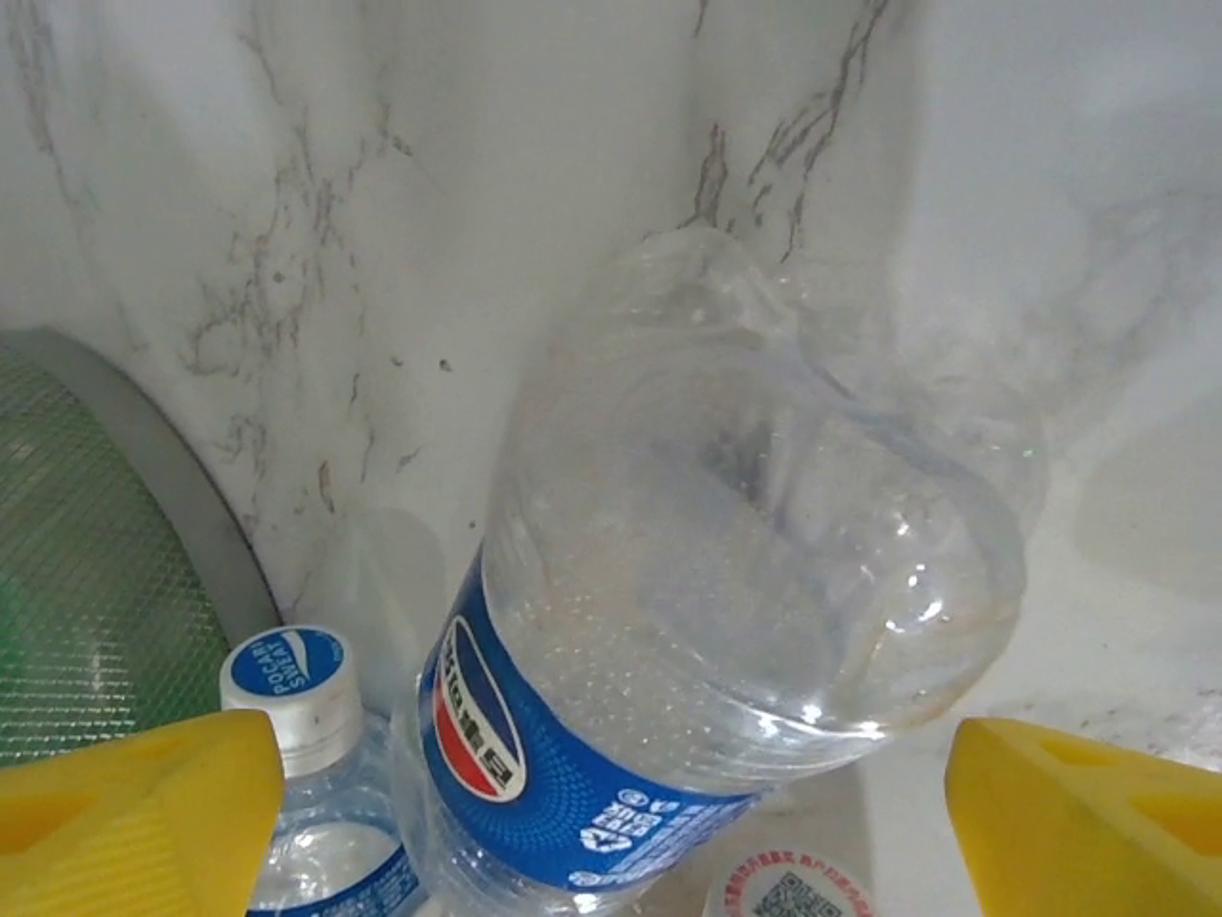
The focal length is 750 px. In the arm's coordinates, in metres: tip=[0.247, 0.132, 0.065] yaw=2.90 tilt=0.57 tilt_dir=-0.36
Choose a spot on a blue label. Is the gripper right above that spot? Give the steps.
Blue label: at (291, 660)
Where the gripper would land: (615, 754)
Error right in the picture ≈ -0.103 m
Error up in the picture ≈ -0.038 m (measured in the arm's xy plane; from this camera angle, the point appears above the landing spot)
Picture right, in the arm's axes = (cos(yaw), sin(yaw)) = (cos(2.90), sin(2.90)) = (-0.971, 0.239)
Picture up, in the arm's axes = (-sin(yaw), cos(yaw)) = (-0.239, -0.971)
Move = error right × picture right + error up × picture up = -0.103 × (-0.971, 0.239) + (-0.038) × (-0.239, -0.971) = (0.109, 0.012) m
Target = tip + move = (0.247, 0.132) + (0.109, 0.012) = (0.356, 0.144) m
Distance to move = √(0.109² + 0.012²) = 0.110 m
Lined up (within 0.02 m)? 0.110 ≥ 0.02, so no
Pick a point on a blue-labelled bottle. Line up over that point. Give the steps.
Blue-labelled bottle: at (337, 860)
Where the gripper would land: (615, 754)
Error right in the picture ≈ -0.085 m
Error up in the picture ≈ -0.082 m
Picture right, in the arm's axes = (cos(yaw), sin(yaw)) = (cos(2.90), sin(2.90)) = (-0.971, 0.239)
Picture up, in the arm's axes = (-sin(yaw), cos(yaw)) = (-0.239, -0.971)
Move = error right × picture right + error up × picture up = -0.085 × (-0.971, 0.239) + (-0.082) × (-0.239, -0.971) = (0.102, 0.059) m
Target = tip + move = (0.247, 0.132) + (0.102, 0.059) = (0.349, 0.191) m
Distance to move = √(0.102² + 0.059²) = 0.118 m
Lined up already (within 0.02 m)? 0.118 ≥ 0.02, so no
